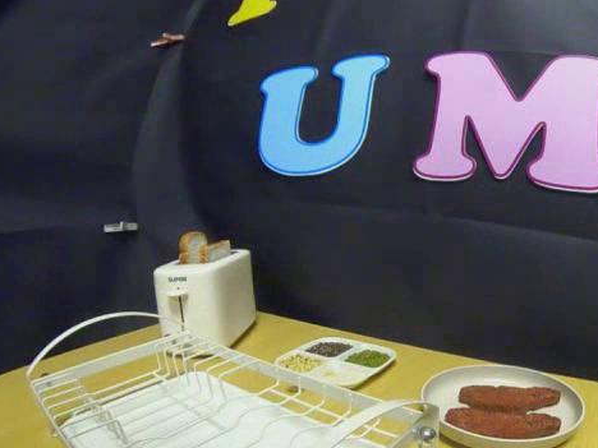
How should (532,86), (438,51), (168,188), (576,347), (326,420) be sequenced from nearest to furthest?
(326,420) → (576,347) → (532,86) → (438,51) → (168,188)

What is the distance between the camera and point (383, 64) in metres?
0.797

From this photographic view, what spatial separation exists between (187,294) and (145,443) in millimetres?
308

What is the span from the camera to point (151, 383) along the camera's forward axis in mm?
547

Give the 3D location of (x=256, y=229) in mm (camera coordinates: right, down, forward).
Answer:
(-97, 9, 951)

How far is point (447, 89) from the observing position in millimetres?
706

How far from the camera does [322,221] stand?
2.756 feet

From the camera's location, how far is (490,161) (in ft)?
2.124

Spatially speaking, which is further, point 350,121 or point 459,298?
point 350,121

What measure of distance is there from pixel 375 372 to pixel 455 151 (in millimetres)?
442

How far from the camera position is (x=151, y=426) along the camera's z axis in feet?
1.338

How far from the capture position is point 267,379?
0.538 meters

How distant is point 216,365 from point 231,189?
0.524 m

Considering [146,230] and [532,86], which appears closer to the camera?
[532,86]

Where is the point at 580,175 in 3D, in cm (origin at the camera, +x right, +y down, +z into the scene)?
(42.7, -11.4, 55.7)

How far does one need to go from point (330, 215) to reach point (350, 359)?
1.135ft

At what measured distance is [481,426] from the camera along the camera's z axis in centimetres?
33.9

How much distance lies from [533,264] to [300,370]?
41.2 cm

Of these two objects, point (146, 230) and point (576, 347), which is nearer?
point (576, 347)

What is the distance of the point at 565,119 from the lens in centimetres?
57.9

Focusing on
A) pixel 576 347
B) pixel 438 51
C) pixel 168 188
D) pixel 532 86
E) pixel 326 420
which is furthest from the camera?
pixel 168 188

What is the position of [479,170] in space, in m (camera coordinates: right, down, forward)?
(0.292, -0.114, 0.659)

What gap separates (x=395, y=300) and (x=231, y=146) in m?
0.595
